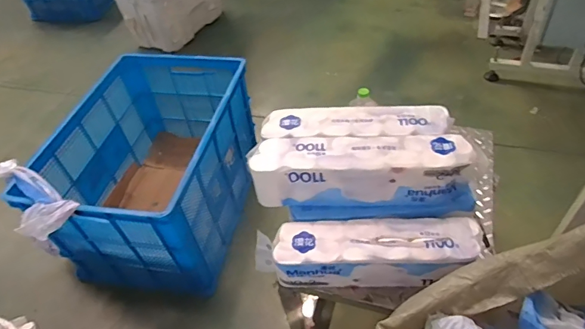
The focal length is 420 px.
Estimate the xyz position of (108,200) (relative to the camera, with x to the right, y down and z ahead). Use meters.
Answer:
(-0.753, 0.148, 1.743)

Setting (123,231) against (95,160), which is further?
(95,160)

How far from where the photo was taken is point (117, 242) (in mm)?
1349

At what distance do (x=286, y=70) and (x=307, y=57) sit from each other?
167mm

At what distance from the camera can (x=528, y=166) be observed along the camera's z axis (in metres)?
1.54

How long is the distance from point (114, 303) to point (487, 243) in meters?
1.33

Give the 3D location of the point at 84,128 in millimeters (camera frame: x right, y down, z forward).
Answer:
(-779, -135, 1600)

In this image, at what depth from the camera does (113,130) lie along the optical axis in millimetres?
1755

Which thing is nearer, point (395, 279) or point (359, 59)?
point (395, 279)

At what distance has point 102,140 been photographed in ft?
5.53

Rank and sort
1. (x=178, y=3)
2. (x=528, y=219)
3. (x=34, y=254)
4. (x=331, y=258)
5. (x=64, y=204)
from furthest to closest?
(x=178, y=3) → (x=34, y=254) → (x=528, y=219) → (x=64, y=204) → (x=331, y=258)

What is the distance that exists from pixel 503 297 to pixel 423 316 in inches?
6.03

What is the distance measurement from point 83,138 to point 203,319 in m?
0.80

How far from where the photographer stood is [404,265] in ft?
2.93

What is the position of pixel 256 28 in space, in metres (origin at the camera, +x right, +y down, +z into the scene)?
(-0.237, -0.893, 2.747)

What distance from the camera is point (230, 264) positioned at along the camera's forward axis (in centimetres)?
157.8

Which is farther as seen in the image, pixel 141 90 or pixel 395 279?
pixel 141 90

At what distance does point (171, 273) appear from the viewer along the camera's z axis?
1.46 meters

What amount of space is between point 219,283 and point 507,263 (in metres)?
1.06

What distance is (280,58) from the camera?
262.6cm

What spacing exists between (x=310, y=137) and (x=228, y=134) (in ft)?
2.15

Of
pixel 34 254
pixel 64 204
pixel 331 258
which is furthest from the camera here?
pixel 34 254

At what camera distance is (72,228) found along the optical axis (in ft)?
4.47
